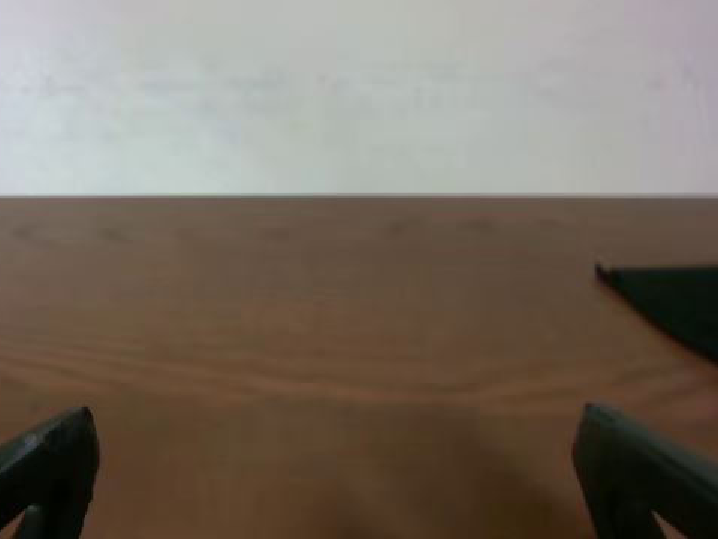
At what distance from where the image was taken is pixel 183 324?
0.40m

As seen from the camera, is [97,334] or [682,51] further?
[682,51]

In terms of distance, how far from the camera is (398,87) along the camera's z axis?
55.1cm

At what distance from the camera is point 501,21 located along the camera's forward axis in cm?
51.4

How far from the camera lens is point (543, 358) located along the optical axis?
0.36 m

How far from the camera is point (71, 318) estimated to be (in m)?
0.40

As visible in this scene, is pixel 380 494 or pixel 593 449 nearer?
pixel 593 449

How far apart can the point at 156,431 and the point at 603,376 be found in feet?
0.99

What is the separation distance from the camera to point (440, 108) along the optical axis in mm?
560

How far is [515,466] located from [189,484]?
0.19 metres

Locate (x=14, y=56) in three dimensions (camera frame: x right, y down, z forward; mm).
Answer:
(-414, -256, 554)

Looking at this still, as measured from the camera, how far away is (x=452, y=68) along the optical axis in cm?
53.8

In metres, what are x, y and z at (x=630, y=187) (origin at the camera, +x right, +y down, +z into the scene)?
(0.324, -0.098, 0.596)

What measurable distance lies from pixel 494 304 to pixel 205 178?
0.40m

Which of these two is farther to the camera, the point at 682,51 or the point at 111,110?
the point at 111,110

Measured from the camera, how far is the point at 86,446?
9.0 centimetres

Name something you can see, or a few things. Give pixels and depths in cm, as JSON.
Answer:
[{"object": "pale wall", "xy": [337, 90], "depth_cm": 55.6}]

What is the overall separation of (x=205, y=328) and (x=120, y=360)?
0.07 metres
